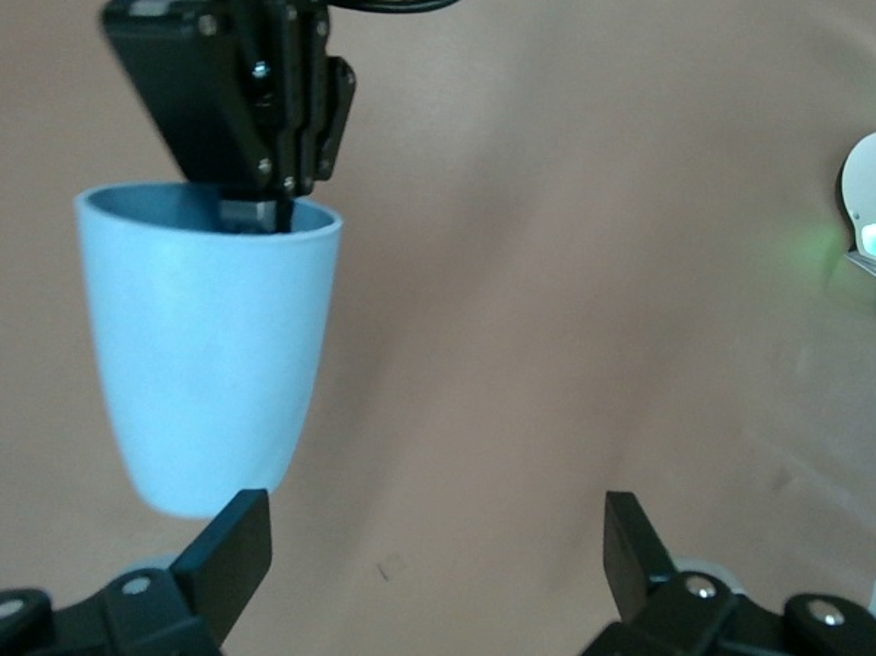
**Question:** Quick check: fingertips to the light-blue cup at <209, 316>, along the approach axis, how far? A rough figure will do.
**Answer:** roughly 7 centimeters

**Question:** Should the TCP slide left or right to align with the light-blue cup at <209, 316>?
**Answer:** left

**Question:** To point directly at the light-blue cup at <209, 316>, which way does the arm need to shift in the wrist camera view, upward or downward?
**Answer:** up

